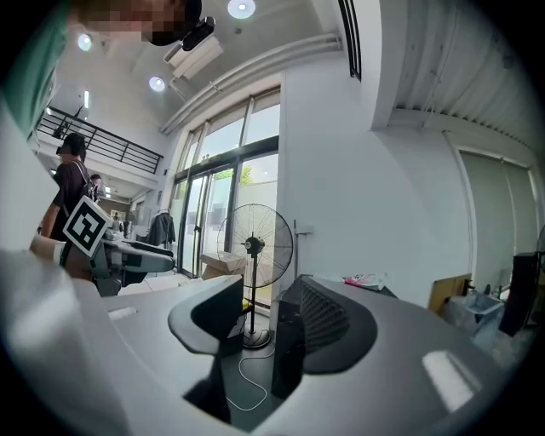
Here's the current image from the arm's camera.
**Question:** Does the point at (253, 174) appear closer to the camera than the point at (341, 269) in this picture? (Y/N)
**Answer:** N.

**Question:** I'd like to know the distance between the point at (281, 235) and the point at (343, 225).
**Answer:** 0.65 m.

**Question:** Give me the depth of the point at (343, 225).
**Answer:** 1.20 m.

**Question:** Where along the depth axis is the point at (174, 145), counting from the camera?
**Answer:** 3.40 m.

